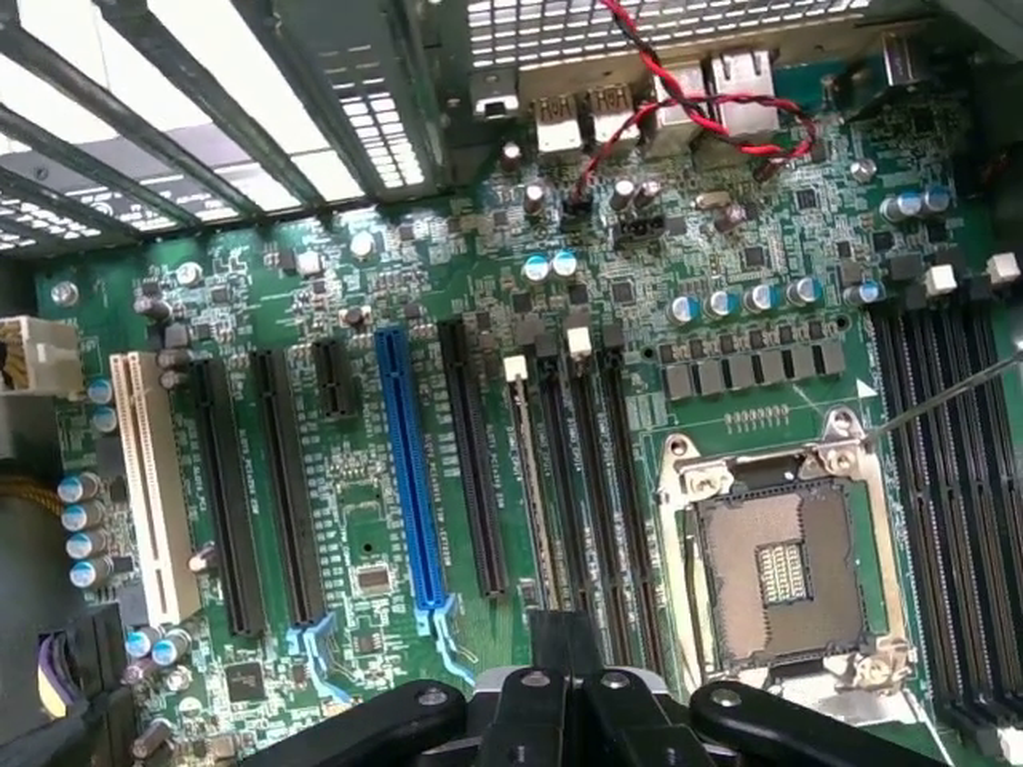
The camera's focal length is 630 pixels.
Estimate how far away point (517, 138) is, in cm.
20.7
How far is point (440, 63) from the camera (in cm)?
16.6
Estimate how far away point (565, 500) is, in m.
0.205
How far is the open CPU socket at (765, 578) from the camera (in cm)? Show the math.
Actual size ~ 7.7 cm
Edges: (669, 594), (893, 559)
Size in the image = sqrt((893 - 669)**2 + (594 - 559)**2) = 227 px
Distance from the camera = focal length * actual size / size in the image = 630 * 7.7 / 227 = 21.4 cm
